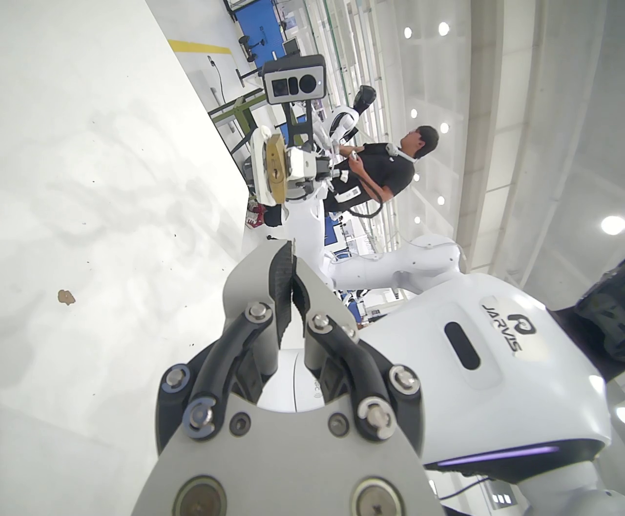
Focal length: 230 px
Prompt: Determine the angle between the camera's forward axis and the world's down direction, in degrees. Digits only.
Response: 83

